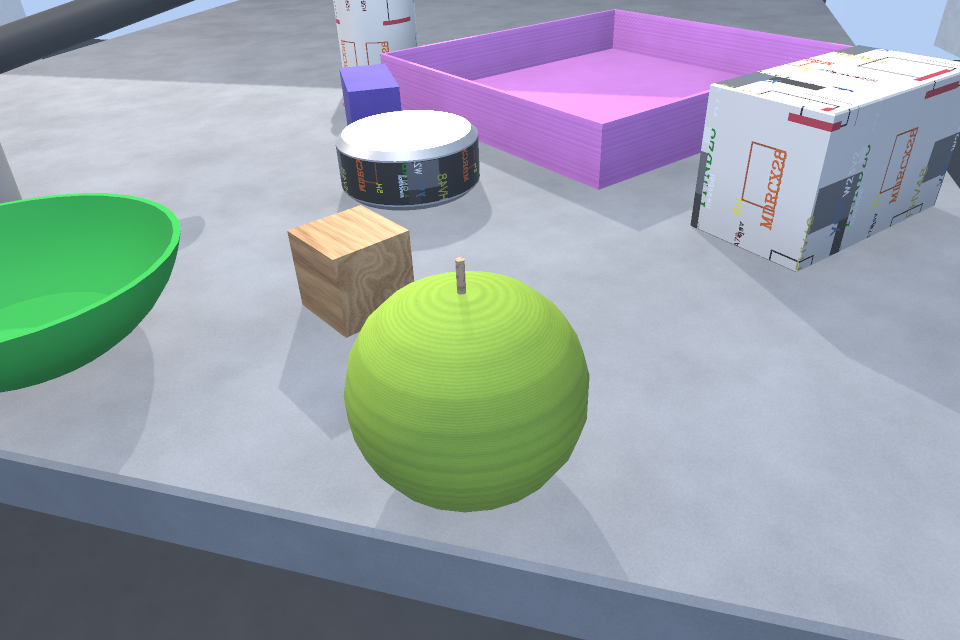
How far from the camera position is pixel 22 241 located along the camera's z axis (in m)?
0.327

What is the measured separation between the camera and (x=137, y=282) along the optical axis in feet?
0.841

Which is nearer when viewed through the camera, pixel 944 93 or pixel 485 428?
pixel 485 428

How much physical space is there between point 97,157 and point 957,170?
10.094 ft

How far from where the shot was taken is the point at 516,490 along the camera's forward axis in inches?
7.38

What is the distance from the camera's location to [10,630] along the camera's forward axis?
1.172 m

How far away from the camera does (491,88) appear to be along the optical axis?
18.29 inches

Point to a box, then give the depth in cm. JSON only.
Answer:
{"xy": [825, 151], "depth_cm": 29.3}

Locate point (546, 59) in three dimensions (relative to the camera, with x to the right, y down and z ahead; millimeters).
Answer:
(64, -250, 667)

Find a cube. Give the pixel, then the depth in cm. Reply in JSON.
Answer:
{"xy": [350, 265], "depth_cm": 27.9}

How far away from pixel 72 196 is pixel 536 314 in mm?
258

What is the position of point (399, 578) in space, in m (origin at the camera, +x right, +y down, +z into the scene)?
(-0.025, 0.080, 0.215)

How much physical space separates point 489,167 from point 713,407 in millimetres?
255

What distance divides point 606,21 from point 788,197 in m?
0.449

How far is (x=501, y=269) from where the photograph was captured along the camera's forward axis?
33.8 cm

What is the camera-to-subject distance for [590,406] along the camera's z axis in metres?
0.251

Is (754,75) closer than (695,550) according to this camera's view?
No

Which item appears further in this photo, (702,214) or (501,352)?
(702,214)

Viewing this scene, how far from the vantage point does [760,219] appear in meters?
0.331
